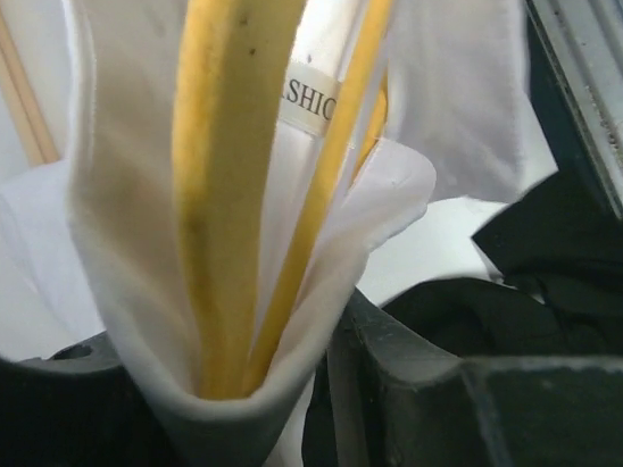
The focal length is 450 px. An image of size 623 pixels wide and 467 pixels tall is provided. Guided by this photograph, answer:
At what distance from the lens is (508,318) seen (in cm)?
40.9

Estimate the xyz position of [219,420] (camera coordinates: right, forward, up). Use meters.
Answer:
(-0.014, 0.069, -0.029)

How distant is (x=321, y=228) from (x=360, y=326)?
2.6 cm

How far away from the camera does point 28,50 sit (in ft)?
1.812

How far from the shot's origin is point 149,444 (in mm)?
69

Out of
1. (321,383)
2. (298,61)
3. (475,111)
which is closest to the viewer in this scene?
(298,61)

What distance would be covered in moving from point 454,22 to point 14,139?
2.029ft

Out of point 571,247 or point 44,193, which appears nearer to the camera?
point 571,247

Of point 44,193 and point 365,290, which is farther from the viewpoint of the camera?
point 44,193

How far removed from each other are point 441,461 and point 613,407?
1.5cm

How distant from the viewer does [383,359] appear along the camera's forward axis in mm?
76

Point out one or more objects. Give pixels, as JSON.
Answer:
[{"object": "shirt", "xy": [115, 188]}]

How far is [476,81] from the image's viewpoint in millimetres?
128

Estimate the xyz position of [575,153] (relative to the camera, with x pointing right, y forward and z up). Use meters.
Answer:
(0.245, 0.417, 0.074)

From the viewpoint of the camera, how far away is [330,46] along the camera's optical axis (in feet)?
0.354

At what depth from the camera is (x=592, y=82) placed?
41.0 centimetres

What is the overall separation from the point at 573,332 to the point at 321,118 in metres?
0.391

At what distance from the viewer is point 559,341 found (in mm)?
402
